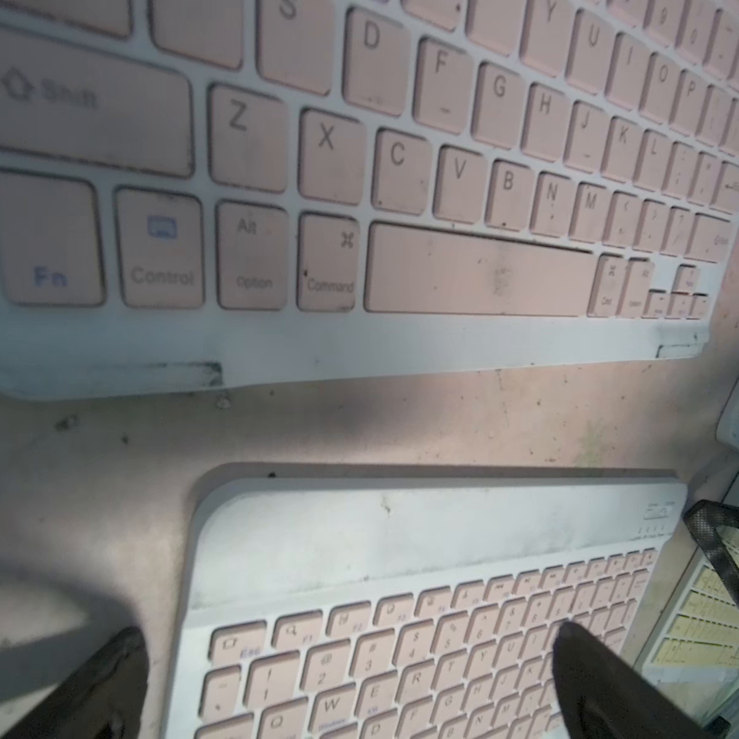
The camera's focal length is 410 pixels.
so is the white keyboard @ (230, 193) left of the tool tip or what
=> yes
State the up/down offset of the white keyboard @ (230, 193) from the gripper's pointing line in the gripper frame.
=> 8.4 cm up
